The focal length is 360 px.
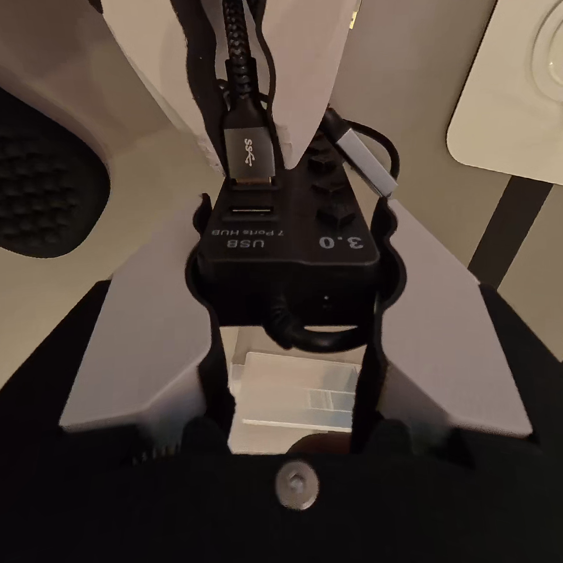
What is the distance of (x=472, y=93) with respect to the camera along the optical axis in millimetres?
288

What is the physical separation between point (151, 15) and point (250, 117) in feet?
0.120

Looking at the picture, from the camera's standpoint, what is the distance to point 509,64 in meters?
0.275

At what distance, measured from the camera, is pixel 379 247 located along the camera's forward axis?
0.125 meters

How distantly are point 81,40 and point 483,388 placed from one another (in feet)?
1.110

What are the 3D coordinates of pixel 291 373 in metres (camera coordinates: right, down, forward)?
(0.014, 0.101, 0.430)

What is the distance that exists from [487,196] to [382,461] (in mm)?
365

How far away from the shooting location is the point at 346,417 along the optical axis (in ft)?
1.258

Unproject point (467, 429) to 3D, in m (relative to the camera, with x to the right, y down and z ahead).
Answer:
(0.031, 0.024, 0.063)

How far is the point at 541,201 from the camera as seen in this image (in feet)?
1.149

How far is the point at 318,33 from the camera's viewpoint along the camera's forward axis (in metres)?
0.087

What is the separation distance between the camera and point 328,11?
0.084 metres

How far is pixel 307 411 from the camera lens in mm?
378

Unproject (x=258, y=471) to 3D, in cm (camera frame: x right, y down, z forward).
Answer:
(-0.3, 2.6, 5.5)

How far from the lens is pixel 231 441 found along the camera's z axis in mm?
518
